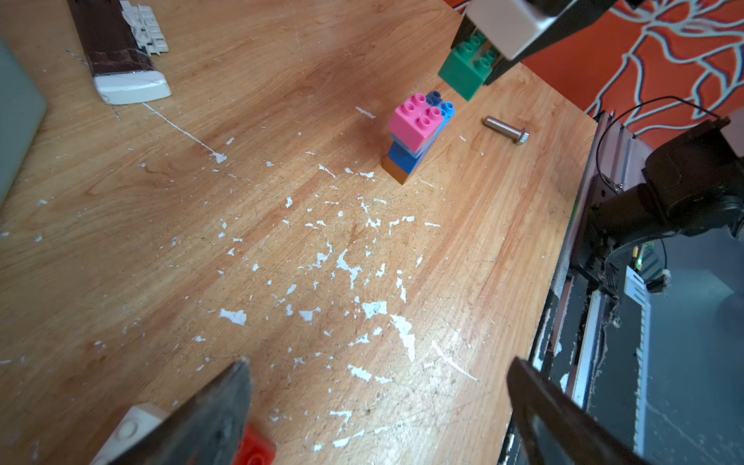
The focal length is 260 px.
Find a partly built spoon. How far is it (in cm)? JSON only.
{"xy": [415, 136], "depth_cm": 21.7}
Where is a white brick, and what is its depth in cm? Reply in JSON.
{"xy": [132, 423], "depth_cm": 14.5}
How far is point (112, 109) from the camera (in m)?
0.238
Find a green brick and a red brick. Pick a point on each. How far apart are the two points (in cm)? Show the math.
Green brick: at (465, 68), depth ≈ 15.8 cm
Red brick: at (254, 446), depth ≈ 15.5 cm
Gap across the image ≈ 24.7 cm
Depth gap = 15.8 − 15.5 = 0.3 cm
Total distance = √(gap across the image² + depth gap²) = √(24.7² + 0.3²) = 24.7 cm
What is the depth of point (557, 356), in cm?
26.4
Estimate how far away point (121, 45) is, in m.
0.251
